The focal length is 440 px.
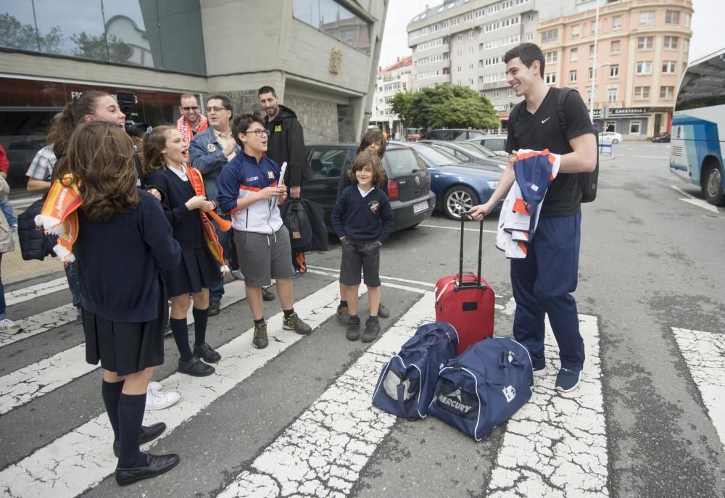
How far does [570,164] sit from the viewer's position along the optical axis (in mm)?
2672

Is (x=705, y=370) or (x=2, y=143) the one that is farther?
(x=2, y=143)

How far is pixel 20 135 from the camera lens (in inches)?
348

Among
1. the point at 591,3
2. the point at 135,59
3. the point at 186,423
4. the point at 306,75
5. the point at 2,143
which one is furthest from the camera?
the point at 591,3

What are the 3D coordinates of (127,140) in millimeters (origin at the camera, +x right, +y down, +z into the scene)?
(-1091, -506, 2062)

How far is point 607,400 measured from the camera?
116 inches

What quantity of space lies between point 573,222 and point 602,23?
6756cm

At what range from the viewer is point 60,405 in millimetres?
3064

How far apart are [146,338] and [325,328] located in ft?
7.07

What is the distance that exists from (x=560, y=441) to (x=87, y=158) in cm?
287

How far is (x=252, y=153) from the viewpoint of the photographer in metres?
3.64

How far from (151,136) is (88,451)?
204 cm

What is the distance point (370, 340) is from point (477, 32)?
76753 mm

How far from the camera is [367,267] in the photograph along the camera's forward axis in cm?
397

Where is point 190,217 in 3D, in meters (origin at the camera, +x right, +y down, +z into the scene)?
(-1.27, -0.23, 3.28)

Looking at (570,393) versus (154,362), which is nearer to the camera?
(154,362)

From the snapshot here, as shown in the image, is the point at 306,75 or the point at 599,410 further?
the point at 306,75

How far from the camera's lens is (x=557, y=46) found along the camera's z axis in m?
60.8

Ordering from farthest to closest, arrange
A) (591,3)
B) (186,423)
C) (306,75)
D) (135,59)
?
(591,3) > (306,75) > (135,59) > (186,423)

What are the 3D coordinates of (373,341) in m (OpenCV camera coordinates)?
(0.09, 0.81, 3.92)

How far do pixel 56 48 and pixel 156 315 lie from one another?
32.4ft

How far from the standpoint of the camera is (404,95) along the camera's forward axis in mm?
48469

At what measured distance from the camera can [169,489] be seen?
2.25 m
